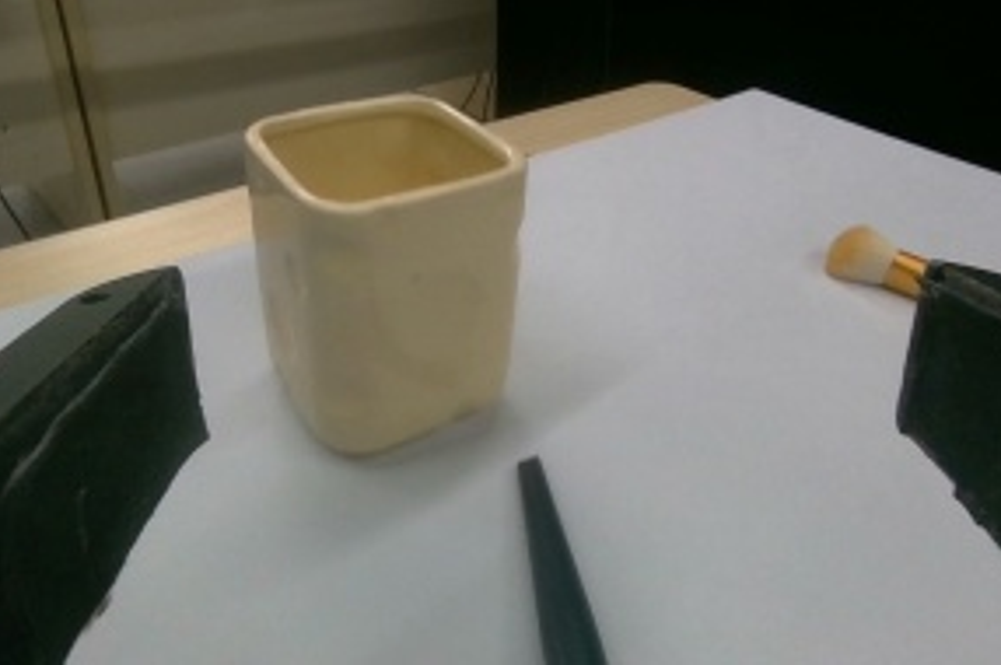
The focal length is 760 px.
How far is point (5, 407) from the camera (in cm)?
6.2
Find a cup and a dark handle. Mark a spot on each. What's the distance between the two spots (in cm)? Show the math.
Cup: at (386, 267), depth ~ 23.8 cm
Dark handle: at (561, 568), depth ~ 23.3 cm
Offset across the image ~ 10.7 cm
Depth offset = 23.8 - 23.3 = 0.5 cm
Distance = sqrt(offset across the image**2 + depth offset**2) = sqrt(10.7**2 + 0.5**2) = 10.7 cm
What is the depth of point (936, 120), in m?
1.053
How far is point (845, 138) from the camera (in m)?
0.587
